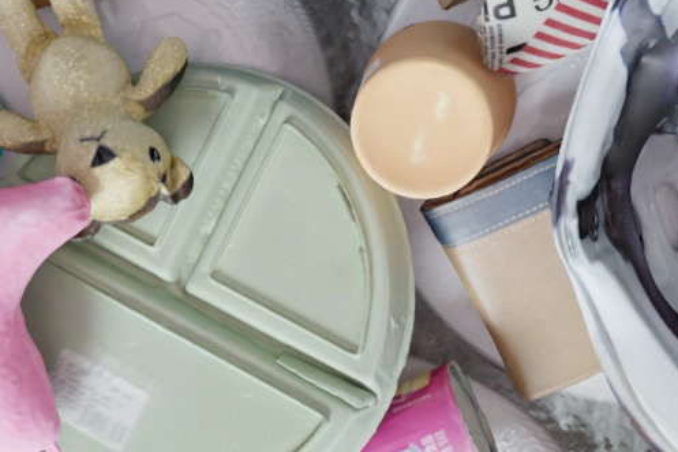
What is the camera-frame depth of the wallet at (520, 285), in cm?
61.4
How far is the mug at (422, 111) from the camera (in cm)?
56.6
